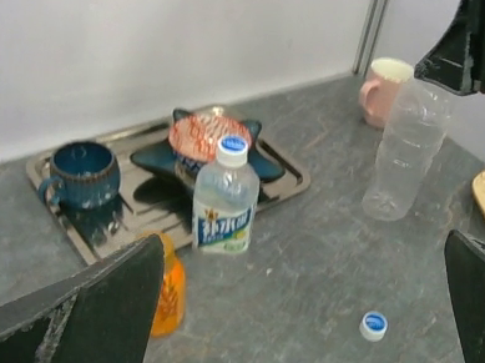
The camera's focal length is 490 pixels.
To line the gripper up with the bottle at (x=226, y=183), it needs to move 8.2cm left.
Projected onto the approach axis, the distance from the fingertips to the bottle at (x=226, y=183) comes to 23.3cm.
